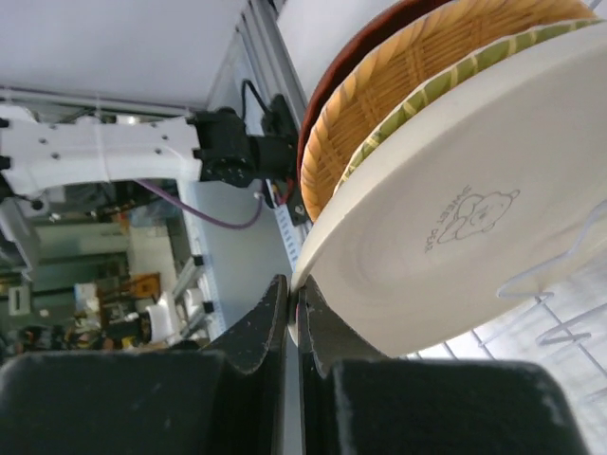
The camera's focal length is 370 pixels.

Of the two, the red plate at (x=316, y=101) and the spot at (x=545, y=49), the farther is the red plate at (x=316, y=101).
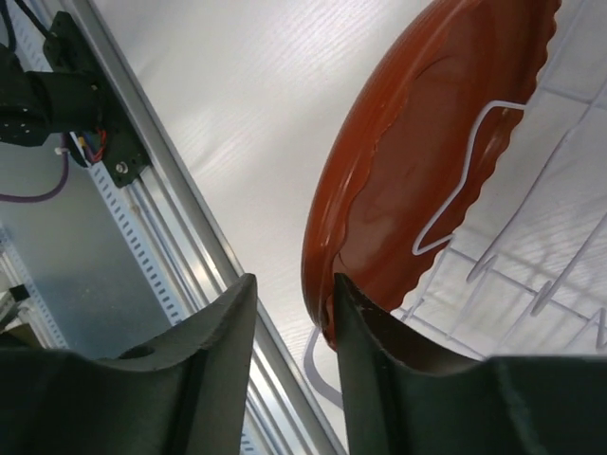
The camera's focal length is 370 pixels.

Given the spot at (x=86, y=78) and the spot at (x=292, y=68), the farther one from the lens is the spot at (x=86, y=78).
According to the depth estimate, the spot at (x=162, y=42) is 35.7 centimeters from the camera.
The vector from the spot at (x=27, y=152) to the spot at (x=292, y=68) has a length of 48.6 centimeters.
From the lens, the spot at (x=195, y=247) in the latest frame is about 41.8 centimeters away.
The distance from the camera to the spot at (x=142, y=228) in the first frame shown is 465.3 centimeters.
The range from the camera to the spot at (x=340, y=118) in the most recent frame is 28.4 centimeters.
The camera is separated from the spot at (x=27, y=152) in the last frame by 55.6 centimeters.
